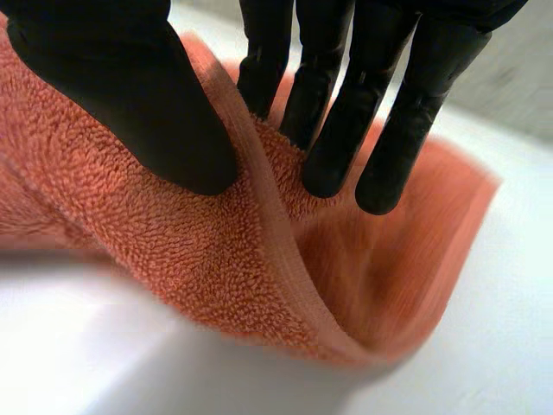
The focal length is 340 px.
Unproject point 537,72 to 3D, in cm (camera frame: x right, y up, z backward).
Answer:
(40.0, 20.0, -51.0)

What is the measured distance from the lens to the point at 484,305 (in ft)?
0.90

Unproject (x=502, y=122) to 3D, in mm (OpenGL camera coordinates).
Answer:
(379, 136, -558)

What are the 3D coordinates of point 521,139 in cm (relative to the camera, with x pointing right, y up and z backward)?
(39.2, 10.3, -53.3)

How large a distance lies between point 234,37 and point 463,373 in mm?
661

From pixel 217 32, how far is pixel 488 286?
638 mm

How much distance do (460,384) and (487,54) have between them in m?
0.52

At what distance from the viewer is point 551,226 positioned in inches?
14.33

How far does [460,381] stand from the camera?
0.749ft

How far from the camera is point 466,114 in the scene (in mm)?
583

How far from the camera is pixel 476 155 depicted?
0.46 metres

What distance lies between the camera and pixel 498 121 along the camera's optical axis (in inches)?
22.06

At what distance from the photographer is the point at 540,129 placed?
534 mm

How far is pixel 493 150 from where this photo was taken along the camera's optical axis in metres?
0.48

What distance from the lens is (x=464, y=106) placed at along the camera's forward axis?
580mm
